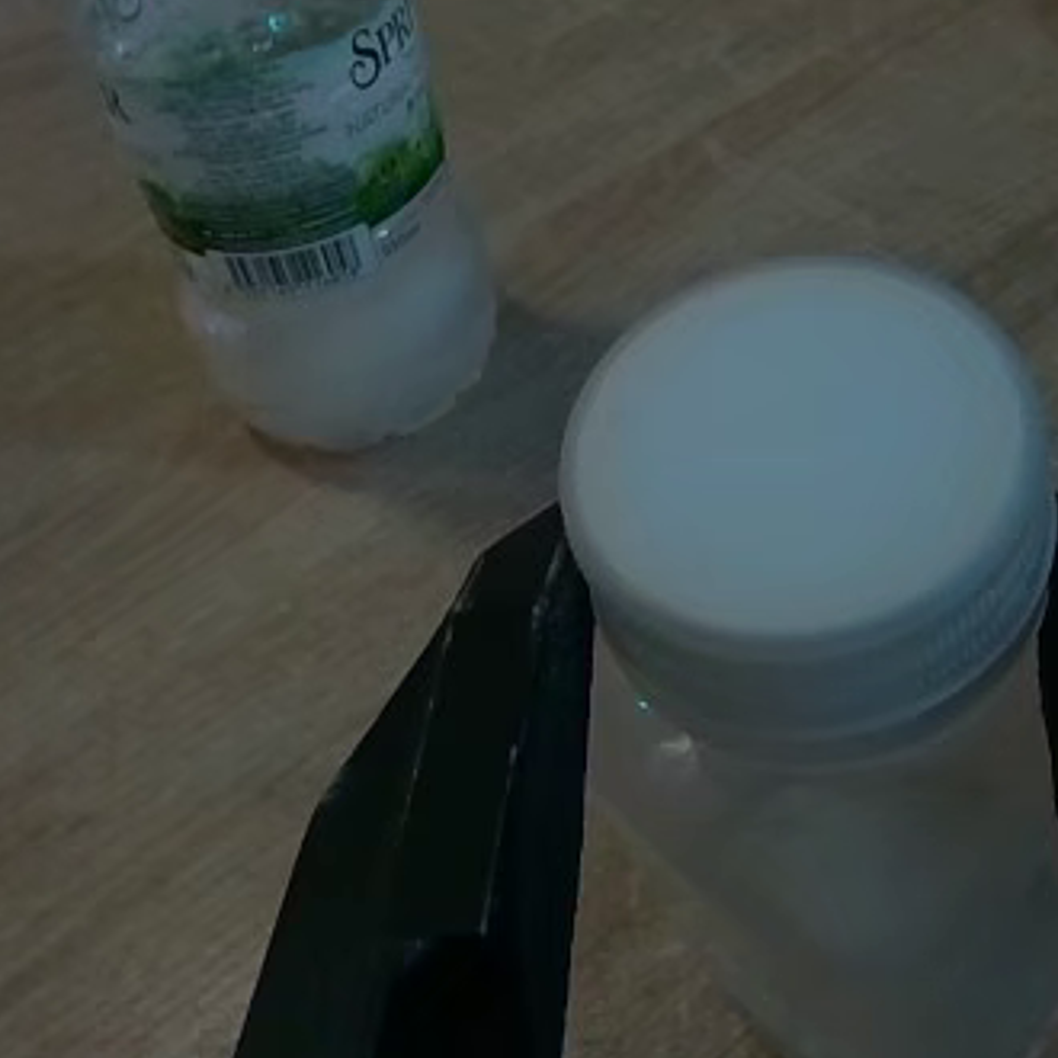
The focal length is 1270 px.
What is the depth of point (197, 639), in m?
0.24
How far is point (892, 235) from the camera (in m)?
0.32
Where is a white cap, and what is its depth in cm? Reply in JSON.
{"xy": [809, 466], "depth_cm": 9.1}
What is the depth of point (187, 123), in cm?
21.4
